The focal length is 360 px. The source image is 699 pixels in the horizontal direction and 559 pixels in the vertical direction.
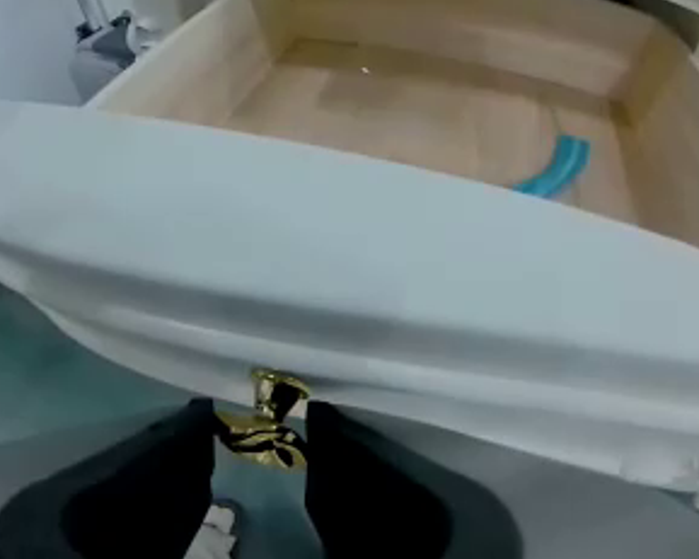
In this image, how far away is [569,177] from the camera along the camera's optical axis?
210 millimetres

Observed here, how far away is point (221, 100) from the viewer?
0.709 ft

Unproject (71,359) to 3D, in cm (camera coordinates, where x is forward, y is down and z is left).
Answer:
(74.3, 22.5, 67.4)

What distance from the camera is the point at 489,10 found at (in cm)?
23.2

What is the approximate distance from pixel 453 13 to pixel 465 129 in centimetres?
10.3

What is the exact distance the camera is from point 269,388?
0.347ft

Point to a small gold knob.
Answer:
(264, 410)

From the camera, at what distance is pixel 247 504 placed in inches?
24.68

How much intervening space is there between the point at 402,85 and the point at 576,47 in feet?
0.463

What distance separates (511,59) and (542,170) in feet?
0.374

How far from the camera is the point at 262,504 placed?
63.0cm

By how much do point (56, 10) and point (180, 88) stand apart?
28.86 inches

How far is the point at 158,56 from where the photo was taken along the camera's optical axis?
15.2cm

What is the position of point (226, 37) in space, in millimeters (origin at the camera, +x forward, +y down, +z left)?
(198, -159, 75)

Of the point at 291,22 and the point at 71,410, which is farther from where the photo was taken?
the point at 71,410

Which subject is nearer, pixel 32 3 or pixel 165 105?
pixel 165 105

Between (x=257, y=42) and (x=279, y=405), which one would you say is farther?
(x=257, y=42)

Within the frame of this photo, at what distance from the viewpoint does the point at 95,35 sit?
0.464m
